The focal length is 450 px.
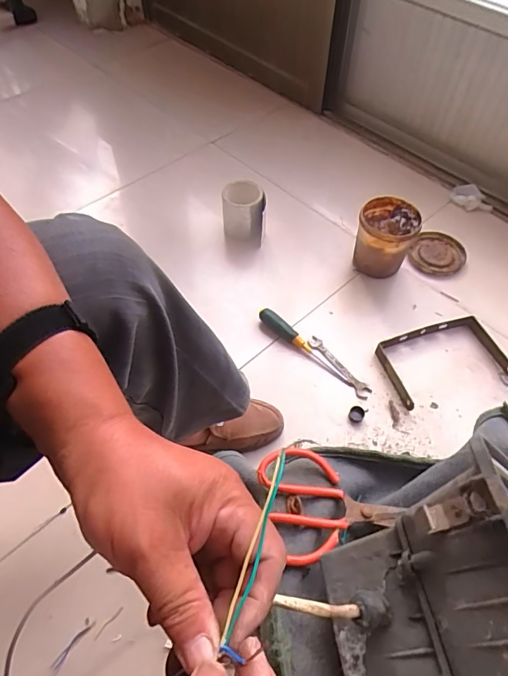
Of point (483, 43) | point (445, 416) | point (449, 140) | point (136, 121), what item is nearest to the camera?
point (445, 416)

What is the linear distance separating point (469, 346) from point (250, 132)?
35.44 inches

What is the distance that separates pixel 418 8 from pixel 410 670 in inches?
50.58

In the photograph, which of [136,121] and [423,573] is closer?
[423,573]

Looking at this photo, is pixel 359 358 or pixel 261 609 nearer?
pixel 261 609

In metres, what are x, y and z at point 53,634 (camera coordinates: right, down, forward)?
(-0.275, 0.408, 0.615)

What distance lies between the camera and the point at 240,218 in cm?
104.1

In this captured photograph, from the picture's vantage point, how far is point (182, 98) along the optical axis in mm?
1415

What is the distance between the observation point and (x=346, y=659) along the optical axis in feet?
1.07

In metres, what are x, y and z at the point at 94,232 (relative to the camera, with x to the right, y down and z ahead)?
(-0.130, -0.086, 0.367)

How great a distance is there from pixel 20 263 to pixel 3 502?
0.59m

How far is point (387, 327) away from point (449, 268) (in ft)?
0.70

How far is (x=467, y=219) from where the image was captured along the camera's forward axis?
1066 mm

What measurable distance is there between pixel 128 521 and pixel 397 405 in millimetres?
674

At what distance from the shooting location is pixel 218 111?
141.5cm

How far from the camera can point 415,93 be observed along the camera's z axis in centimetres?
116.4

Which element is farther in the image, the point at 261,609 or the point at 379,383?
the point at 379,383

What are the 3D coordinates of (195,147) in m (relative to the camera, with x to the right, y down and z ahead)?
(-0.174, -0.569, 1.340)

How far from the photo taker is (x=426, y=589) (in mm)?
303

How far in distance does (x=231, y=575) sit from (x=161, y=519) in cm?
5.5

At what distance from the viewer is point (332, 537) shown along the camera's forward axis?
400mm

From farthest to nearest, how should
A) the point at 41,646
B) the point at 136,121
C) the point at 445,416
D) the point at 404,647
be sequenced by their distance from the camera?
1. the point at 136,121
2. the point at 445,416
3. the point at 41,646
4. the point at 404,647

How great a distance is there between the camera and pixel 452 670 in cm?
27.9
